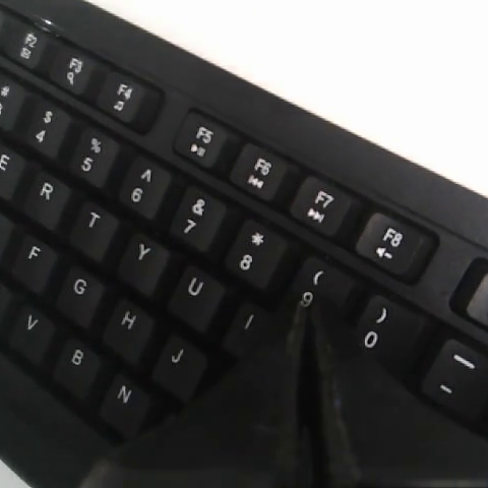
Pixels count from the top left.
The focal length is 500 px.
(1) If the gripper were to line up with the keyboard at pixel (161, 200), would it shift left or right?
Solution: Left.
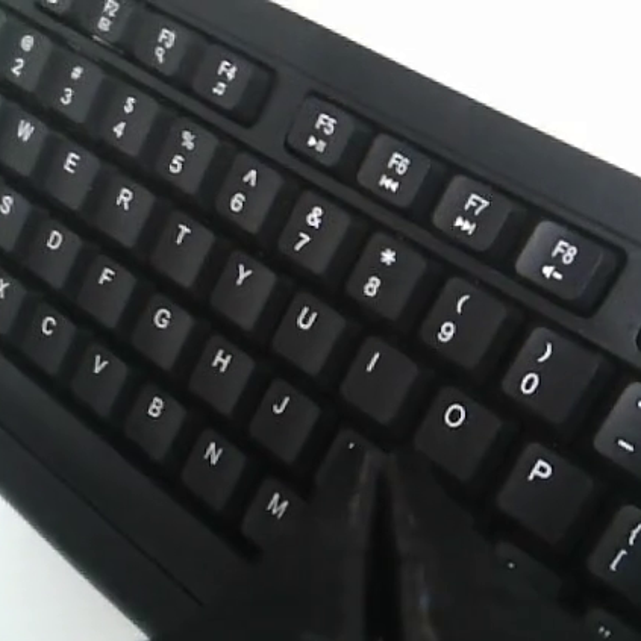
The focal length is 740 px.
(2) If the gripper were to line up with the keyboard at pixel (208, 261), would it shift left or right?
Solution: Left.
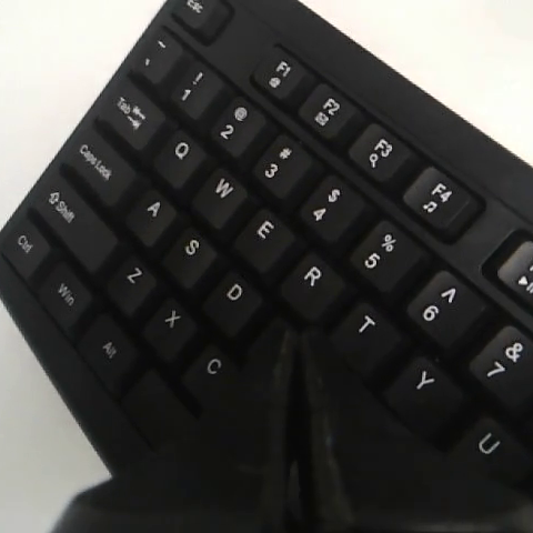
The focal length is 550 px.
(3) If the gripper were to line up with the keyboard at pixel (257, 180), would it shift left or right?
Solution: Left.
